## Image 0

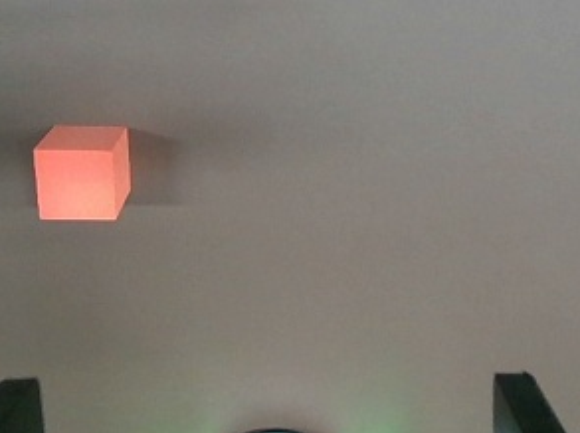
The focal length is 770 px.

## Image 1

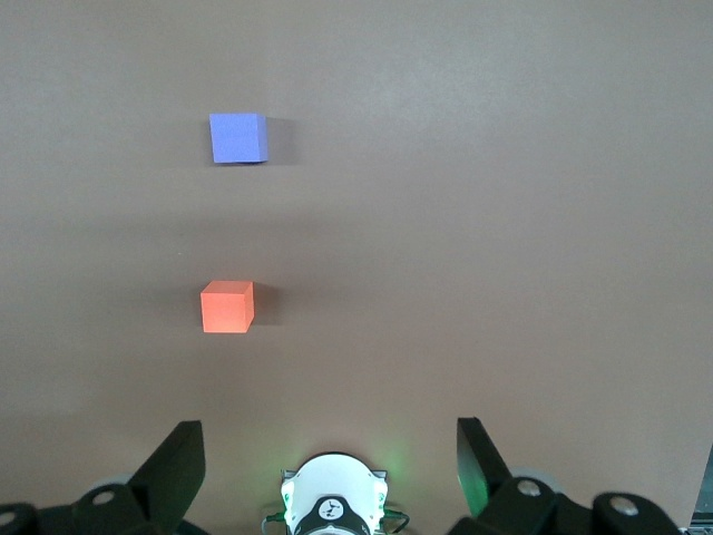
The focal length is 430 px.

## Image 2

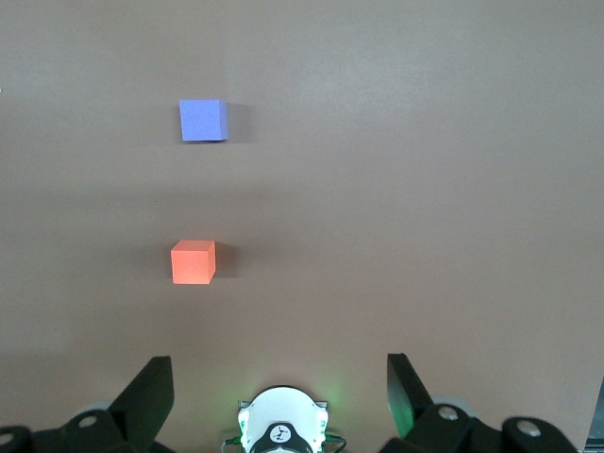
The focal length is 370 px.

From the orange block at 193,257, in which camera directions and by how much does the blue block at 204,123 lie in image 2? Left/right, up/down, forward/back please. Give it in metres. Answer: 0.03 meters right / 0.21 meters up / 0.06 meters back
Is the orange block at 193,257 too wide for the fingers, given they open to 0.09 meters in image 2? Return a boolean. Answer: false
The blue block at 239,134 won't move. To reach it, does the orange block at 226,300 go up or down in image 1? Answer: up
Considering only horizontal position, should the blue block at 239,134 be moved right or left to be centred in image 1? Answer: right
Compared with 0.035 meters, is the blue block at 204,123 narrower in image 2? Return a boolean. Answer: false
